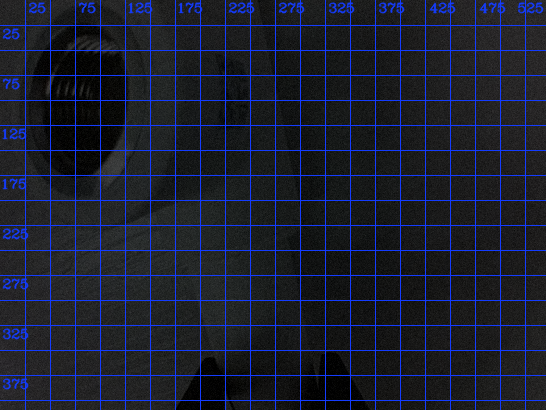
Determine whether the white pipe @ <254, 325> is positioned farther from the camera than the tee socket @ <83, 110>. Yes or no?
yes
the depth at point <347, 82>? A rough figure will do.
10cm
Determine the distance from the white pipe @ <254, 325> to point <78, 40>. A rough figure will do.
7cm
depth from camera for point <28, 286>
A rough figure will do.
10cm
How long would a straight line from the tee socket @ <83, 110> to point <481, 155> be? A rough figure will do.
11cm
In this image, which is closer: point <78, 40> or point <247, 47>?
point <78, 40>
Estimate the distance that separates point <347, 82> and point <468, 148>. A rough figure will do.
5cm
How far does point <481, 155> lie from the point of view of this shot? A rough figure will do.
10cm
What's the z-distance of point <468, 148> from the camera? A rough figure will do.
10cm
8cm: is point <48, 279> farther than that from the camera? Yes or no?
yes
